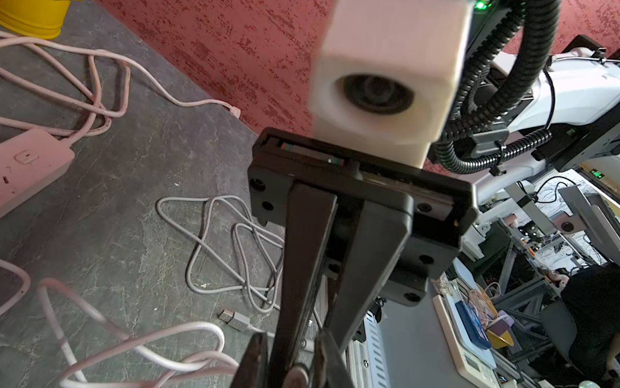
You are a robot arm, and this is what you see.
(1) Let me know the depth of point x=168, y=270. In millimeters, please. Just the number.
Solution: 332
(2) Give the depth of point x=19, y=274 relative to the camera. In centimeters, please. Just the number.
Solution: 23.5
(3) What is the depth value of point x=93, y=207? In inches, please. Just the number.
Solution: 12.2
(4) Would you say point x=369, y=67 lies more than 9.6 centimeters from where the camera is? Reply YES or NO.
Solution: NO
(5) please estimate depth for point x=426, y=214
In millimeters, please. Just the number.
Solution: 140
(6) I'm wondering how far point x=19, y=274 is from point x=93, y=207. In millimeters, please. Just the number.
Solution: 88
